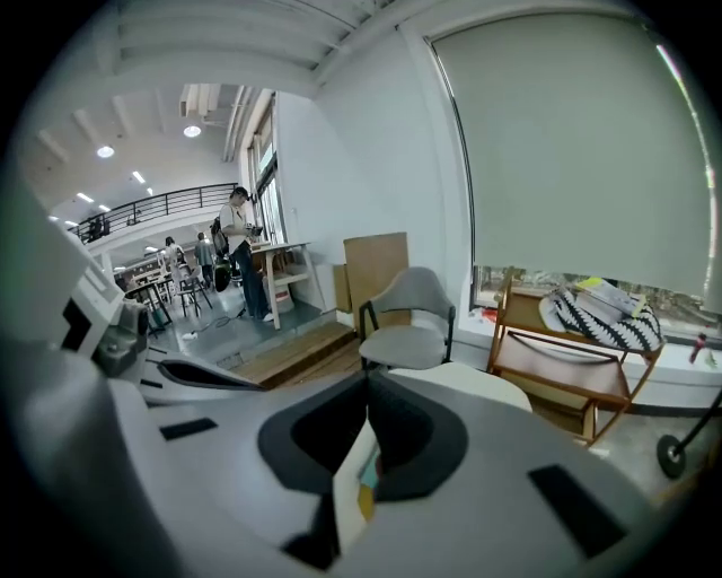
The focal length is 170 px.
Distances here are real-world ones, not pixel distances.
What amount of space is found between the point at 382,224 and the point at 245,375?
1.493 metres

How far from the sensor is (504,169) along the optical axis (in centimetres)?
67.9

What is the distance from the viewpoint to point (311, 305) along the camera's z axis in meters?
1.981

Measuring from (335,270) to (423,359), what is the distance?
123.2 centimetres

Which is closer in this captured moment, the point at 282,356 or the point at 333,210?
the point at 282,356

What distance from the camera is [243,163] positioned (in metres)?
4.155

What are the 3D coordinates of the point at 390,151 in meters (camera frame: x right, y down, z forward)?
(0.163, -0.908, 0.940)

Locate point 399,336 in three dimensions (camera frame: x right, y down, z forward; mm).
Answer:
(189, 265, 925)

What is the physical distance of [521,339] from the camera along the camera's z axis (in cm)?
67.2

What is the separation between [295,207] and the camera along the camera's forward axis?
2.039 m

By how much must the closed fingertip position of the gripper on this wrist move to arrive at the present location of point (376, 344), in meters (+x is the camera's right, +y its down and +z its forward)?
(0.061, 0.241, 0.776)

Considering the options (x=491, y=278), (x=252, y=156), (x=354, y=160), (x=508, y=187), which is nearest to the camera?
(x=508, y=187)

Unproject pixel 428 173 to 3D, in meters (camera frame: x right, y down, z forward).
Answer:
(0.356, -0.668, 0.838)

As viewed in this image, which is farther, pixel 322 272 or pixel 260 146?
pixel 260 146

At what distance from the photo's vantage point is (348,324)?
5.422ft

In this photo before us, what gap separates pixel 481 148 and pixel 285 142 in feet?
7.937

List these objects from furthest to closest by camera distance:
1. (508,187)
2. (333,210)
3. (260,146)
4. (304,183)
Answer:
(260,146), (304,183), (333,210), (508,187)

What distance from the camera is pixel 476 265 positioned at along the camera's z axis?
0.999 m

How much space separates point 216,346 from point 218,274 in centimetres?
74.5

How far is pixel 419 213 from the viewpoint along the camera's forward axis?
960 millimetres

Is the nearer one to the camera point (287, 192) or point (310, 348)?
point (310, 348)

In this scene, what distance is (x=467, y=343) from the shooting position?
95.5 cm

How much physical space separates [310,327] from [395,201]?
52.01 inches

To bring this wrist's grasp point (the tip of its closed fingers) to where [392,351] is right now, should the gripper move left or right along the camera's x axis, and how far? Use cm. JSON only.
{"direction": "right", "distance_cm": 13.6}

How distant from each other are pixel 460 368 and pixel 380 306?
0.578m

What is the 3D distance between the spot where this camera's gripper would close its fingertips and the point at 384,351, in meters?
0.765

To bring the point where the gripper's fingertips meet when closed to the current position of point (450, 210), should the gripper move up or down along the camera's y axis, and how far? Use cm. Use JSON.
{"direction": "up", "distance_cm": 48.2}
